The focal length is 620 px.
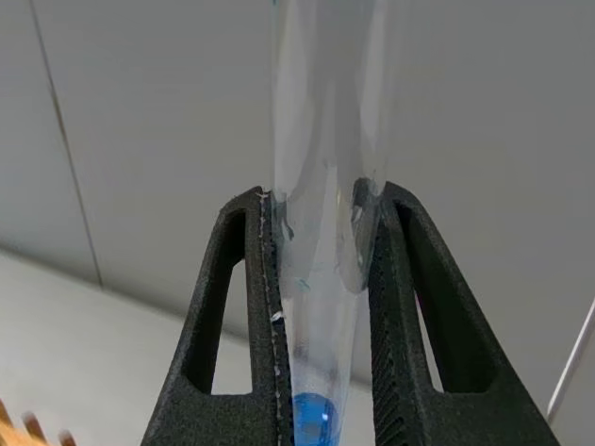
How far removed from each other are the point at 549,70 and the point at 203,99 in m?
0.21

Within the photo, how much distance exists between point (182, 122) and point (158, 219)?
99mm

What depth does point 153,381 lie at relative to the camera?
0.48 m

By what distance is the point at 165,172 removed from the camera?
449 mm

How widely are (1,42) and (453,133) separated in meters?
0.33

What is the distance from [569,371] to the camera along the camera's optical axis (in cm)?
39.4

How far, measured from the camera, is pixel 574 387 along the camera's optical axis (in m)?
0.40

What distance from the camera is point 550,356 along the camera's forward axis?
1.287 ft

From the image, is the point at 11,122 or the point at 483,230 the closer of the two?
the point at 483,230

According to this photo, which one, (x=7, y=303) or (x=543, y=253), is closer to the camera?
(x=543, y=253)

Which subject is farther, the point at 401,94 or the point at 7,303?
the point at 7,303

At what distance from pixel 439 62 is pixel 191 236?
24.0 cm

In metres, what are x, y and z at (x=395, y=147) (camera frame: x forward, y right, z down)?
(0.355, 0.056, -0.043)

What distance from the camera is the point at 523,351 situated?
1.307 feet

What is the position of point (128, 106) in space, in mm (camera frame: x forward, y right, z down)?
(427, -119, -82)

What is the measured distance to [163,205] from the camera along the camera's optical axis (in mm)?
470

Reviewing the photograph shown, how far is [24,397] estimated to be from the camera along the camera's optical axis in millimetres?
470

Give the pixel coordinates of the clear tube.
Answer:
(322, 309)
